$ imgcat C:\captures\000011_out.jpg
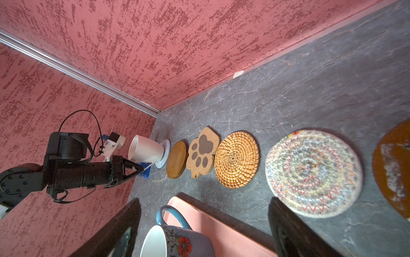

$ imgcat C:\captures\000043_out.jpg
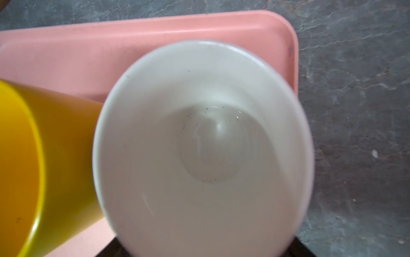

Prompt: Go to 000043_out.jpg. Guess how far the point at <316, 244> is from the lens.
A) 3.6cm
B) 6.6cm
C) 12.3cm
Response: C

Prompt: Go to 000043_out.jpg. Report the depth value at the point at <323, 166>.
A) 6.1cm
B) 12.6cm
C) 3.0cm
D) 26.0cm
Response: B

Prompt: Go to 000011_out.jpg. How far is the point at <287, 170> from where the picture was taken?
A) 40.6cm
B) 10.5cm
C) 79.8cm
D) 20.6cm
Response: D

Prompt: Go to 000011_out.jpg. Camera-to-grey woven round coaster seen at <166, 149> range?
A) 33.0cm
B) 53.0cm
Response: B

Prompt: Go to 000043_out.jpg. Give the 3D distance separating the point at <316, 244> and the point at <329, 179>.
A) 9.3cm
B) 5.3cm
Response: B

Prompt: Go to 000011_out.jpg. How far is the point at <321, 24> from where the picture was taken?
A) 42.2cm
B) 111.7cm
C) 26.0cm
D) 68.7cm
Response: C

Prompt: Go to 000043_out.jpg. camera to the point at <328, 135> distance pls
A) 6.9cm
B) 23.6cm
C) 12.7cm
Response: C

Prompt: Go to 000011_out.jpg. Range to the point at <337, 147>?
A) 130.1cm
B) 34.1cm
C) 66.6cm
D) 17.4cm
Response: D

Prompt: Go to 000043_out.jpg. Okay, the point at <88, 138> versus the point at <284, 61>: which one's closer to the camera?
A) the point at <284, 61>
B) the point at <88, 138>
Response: B

